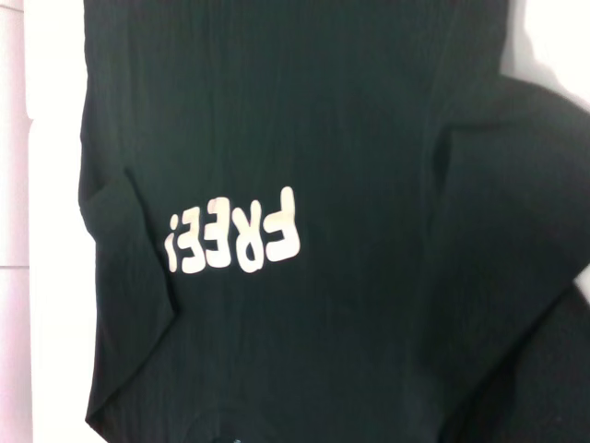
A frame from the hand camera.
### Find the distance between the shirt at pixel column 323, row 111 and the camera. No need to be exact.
14 inches

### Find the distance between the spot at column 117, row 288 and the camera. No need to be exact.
22 inches

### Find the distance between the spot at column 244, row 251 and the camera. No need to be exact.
16 inches

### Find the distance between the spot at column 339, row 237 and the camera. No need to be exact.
13 inches

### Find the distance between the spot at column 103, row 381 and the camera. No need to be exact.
23 inches

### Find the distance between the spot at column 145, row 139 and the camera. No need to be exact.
21 inches

